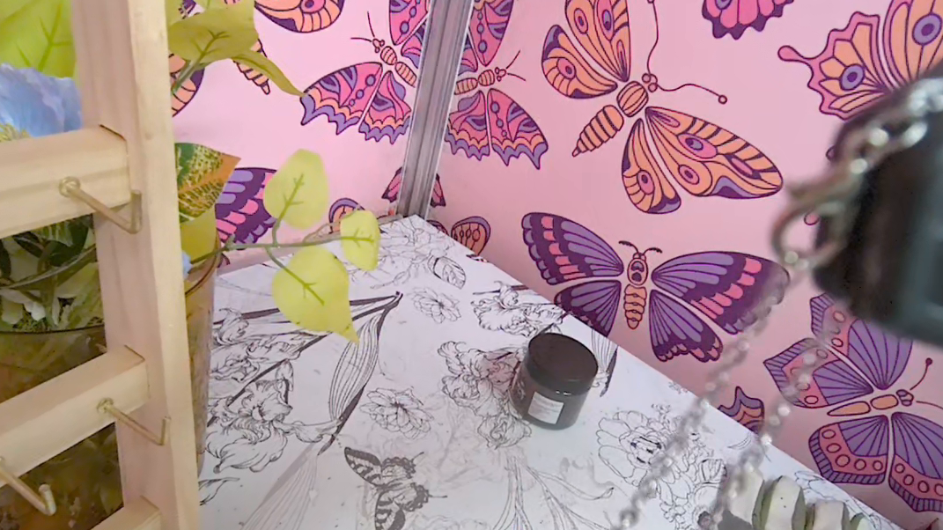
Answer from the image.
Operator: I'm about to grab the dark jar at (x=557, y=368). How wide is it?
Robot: Approximately 6.6 centimetres.
